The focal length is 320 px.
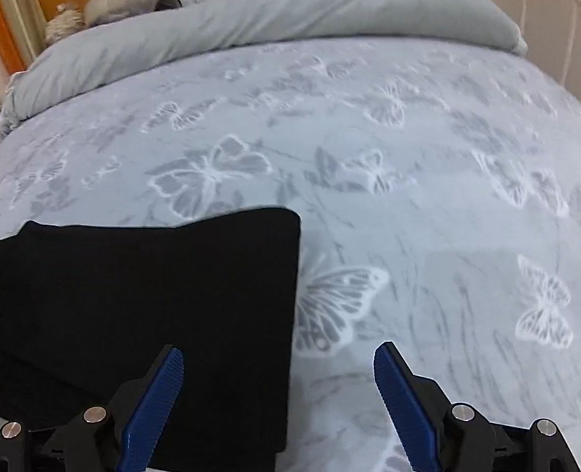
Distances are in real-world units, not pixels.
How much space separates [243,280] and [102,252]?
0.145m

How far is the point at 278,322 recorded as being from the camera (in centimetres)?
19.2

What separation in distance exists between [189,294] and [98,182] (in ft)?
0.876

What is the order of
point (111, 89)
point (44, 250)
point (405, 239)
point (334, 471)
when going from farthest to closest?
point (111, 89) → point (44, 250) → point (405, 239) → point (334, 471)

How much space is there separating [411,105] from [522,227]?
0.753 ft

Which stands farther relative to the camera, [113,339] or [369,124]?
[369,124]

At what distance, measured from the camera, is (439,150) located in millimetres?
310

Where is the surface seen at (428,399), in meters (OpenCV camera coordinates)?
(0.040, 0.045, 0.076)

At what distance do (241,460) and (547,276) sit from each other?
0.259m

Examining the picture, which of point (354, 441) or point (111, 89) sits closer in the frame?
point (354, 441)

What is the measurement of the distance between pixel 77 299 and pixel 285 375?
186mm

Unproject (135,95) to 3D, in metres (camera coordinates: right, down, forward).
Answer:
(-0.335, -0.319, 0.593)

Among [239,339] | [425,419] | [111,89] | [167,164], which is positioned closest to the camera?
[425,419]

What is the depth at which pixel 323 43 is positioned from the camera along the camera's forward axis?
63.9 cm

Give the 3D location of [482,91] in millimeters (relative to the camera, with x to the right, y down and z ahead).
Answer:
(316, -248, 418)

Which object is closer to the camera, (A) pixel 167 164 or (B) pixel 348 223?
(B) pixel 348 223

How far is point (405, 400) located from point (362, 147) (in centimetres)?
28.5

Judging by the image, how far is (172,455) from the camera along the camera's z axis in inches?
5.65

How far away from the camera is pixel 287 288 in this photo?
206 millimetres

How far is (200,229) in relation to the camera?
0.827 feet

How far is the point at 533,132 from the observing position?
33.1cm

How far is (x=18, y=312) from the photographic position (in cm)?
21.7

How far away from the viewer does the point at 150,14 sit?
81.4cm
